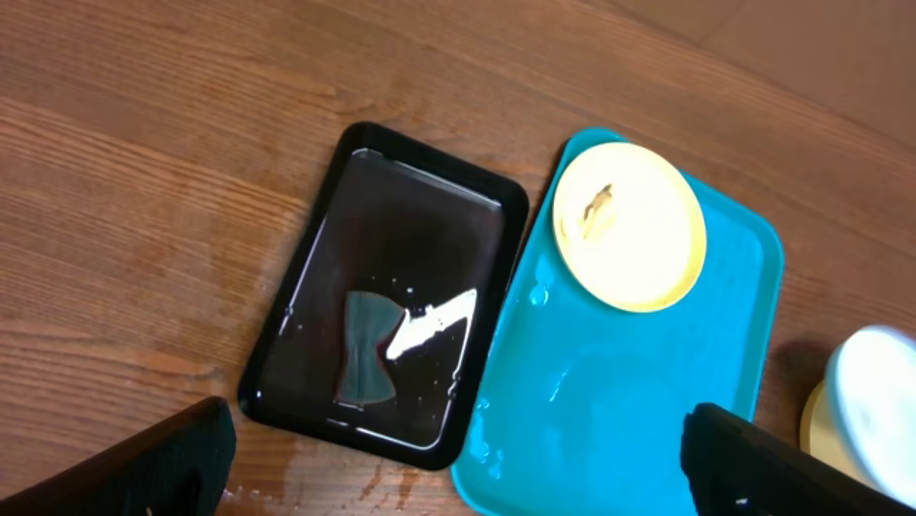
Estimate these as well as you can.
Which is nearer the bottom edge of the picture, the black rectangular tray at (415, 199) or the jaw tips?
The jaw tips

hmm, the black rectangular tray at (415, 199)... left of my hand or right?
Left

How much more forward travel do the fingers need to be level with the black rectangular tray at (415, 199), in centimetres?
36.7 centimetres

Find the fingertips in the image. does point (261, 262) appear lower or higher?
Higher

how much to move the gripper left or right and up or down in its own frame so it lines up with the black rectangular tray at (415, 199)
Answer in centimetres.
4.4 centimetres to the left, 7.7 centimetres down

